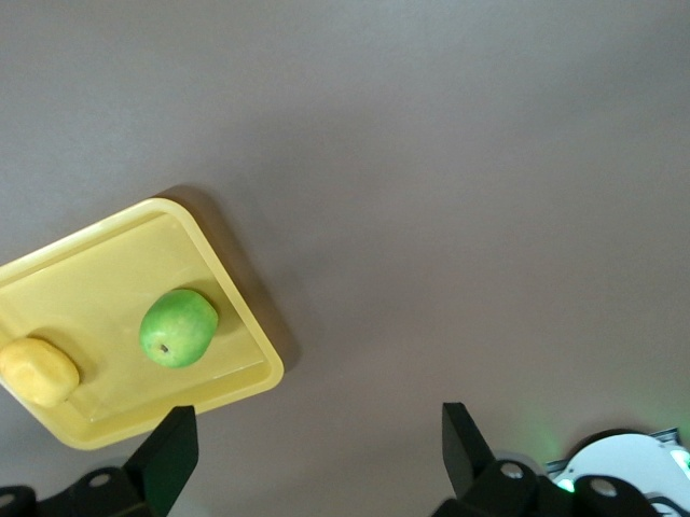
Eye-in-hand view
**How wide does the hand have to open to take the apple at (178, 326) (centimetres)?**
7.3 centimetres

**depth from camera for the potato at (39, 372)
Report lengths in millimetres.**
479 millimetres

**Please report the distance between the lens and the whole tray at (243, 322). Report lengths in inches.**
19.7 inches

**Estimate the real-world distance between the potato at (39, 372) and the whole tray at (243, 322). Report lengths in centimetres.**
24.0 centimetres

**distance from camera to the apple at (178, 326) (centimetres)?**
42.6 centimetres

